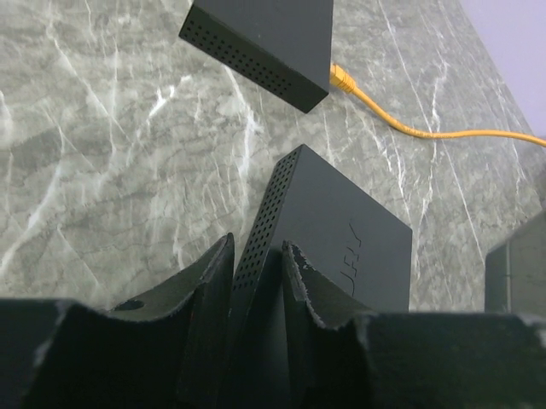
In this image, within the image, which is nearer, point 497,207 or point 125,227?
point 125,227

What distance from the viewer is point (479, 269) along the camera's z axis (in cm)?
30.6

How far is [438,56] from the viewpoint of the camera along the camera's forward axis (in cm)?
45.4

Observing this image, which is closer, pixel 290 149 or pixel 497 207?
pixel 290 149

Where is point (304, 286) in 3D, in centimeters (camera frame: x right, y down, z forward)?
(0.9, 2.2, 9.1)

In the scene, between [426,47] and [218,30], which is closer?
[218,30]

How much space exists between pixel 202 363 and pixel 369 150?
0.23 metres

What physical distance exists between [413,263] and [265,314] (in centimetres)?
15.9

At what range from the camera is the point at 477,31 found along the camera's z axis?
65.9 cm

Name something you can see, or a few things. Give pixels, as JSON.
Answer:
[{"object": "orange cable", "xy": [426, 132]}]

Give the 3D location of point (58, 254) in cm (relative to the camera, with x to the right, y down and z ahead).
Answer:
(-8.2, 1.8, 12.7)

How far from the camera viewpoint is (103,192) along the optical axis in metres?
0.14

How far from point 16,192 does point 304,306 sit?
12.0 cm

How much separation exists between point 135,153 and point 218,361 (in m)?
0.10

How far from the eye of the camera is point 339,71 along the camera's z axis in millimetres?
258

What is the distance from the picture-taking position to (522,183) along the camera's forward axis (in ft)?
1.52

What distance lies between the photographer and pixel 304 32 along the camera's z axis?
0.762 ft

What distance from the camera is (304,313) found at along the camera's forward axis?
2.83 inches
